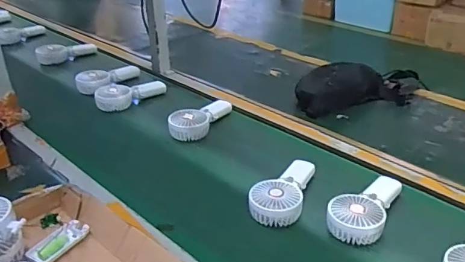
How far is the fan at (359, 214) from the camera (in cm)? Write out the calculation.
Opposite edges: (329, 232), (401, 183)
Real span ≈ 14.6 cm
Apparent span = √((401 − 329)² + (232 − 183)²) = 87 px
Focal length ≈ 460 px
Distance from the camera = focal length × real span / apparent span = 460 × 14.6 / 87 = 77.2 cm
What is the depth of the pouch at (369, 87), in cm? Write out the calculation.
Opposite edges: (294, 94), (419, 77)
Real span ≈ 31.3 cm
Apparent span = √((419 − 294)² + (94 − 77)²) = 126 px
Distance from the camera = focal length × real span / apparent span = 460 × 31.3 / 126 = 114.3 cm
